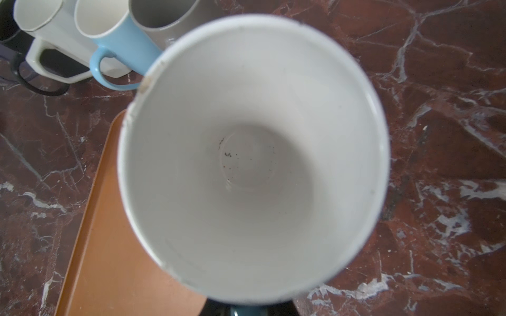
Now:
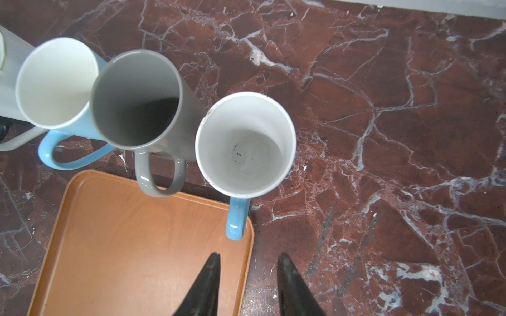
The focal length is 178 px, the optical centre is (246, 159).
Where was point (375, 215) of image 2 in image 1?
[425, 128]
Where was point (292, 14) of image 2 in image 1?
out of view
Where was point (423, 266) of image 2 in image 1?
[498, 183]
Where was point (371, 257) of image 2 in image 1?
[424, 175]
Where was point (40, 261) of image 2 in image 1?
[89, 193]
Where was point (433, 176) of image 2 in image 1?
[504, 77]
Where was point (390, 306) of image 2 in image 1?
[454, 231]
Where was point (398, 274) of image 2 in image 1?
[463, 193]
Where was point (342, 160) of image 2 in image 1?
[380, 73]
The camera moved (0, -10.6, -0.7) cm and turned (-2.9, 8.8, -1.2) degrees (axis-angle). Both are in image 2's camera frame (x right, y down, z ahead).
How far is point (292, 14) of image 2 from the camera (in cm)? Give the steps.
In image 1: out of view, so can't triangulate
Depth ≈ 26.6 cm
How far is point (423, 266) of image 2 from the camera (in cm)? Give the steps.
In image 1: (498, 183)
Lens distortion: small, but non-square pixels can throw off triangulation
Depth ≈ 21.7 cm
